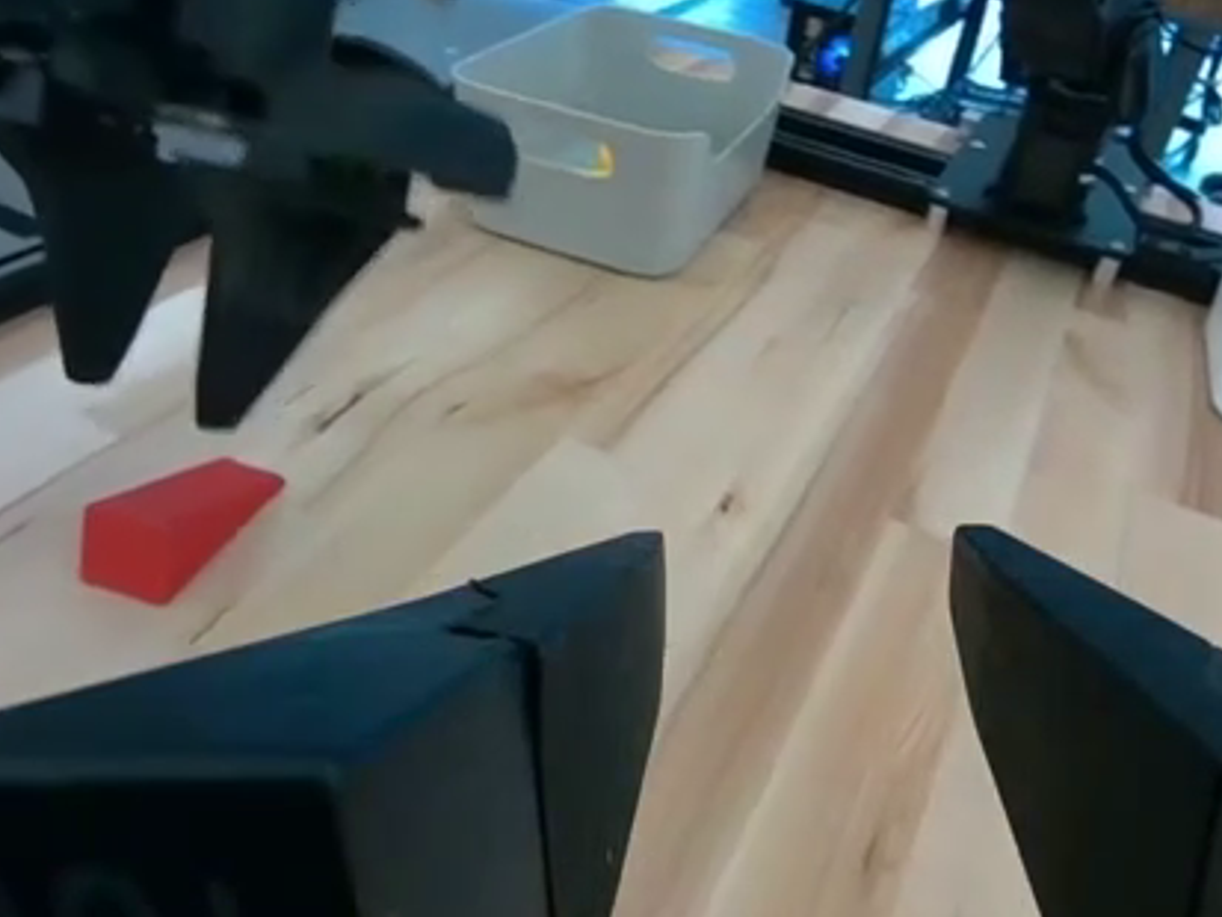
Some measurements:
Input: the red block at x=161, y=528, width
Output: 3.3 cm
